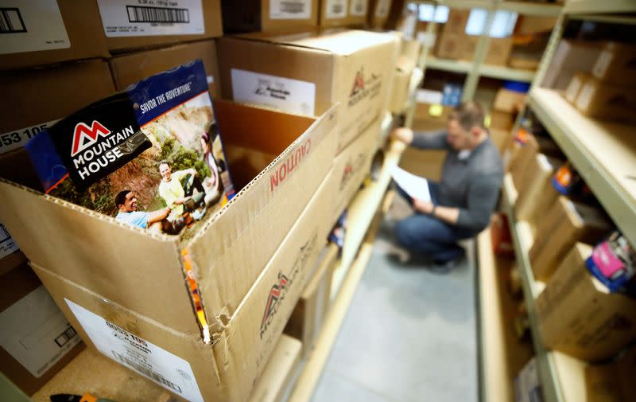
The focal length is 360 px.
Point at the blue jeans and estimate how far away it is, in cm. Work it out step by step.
Pixel: (430, 232)
Endpoints: (396, 187), (459, 256)
Span in the image = √((459 - 396)² + (256 - 187)²) = 93 px
Physical span ≈ 44.8 cm
Distance = focal length · physical span / span in the image = 360 · 44.8 / 93 = 173.4 cm
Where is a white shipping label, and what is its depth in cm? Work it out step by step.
Pixel: (274, 91)
Endpoints: (232, 82), (315, 101)
Span in the image = √((315 - 232)² + (101 - 82)²) = 85 px
Physical span ≈ 17.7 cm
Distance = focal length · physical span / span in the image = 360 · 17.7 / 85 = 75.0 cm
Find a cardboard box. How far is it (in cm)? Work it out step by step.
Pixel: (314, 73)
Endpoints: (220, 65), (392, 81)
Span in the image = √((392 - 220)² + (81 - 65)²) = 173 px
Physical span ≈ 35.6 cm
Distance = focal length · physical span / span in the image = 360 · 35.6 / 173 = 74.1 cm
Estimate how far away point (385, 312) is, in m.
1.547
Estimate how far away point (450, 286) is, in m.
1.712
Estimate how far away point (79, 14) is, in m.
0.475
